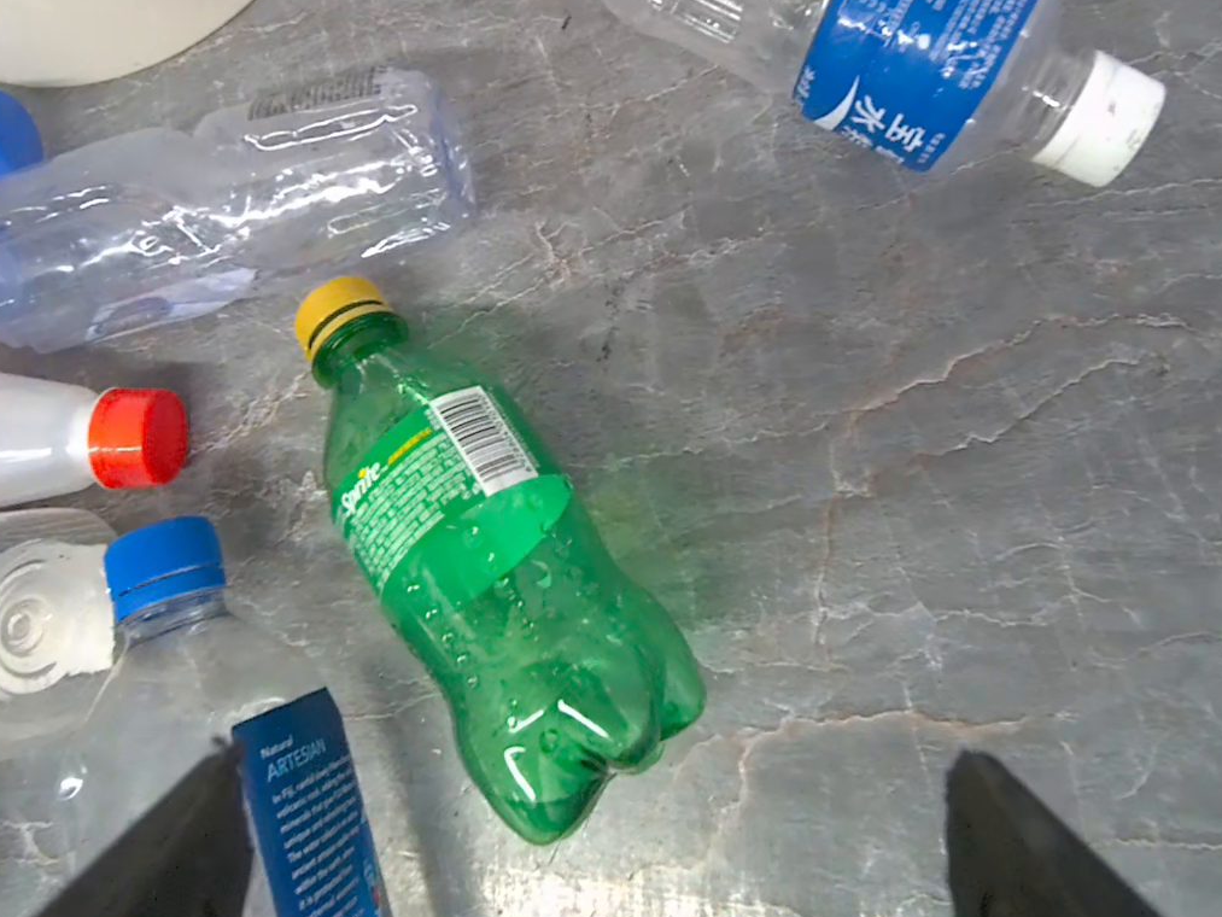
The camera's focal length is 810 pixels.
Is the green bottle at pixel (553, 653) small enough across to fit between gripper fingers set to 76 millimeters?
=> yes
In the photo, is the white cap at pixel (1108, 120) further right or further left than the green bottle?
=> right
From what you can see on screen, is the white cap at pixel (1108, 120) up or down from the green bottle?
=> up
